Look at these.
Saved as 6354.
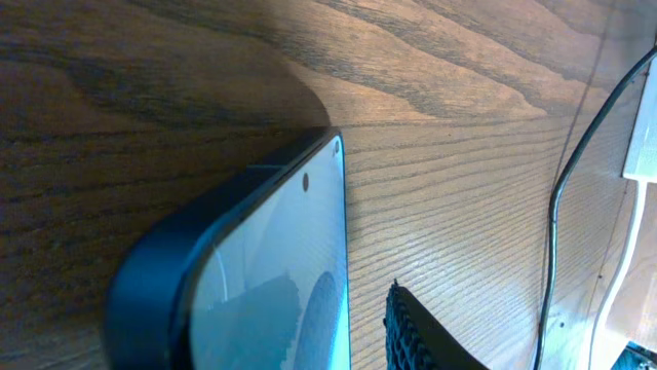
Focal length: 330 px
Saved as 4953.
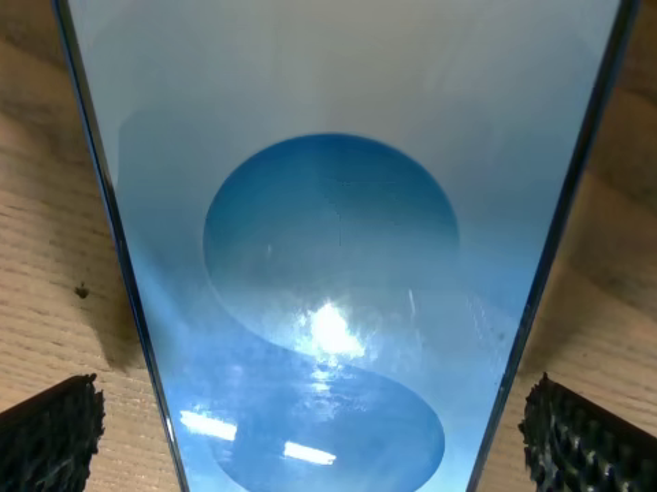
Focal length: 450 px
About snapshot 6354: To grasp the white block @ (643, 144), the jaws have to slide right.
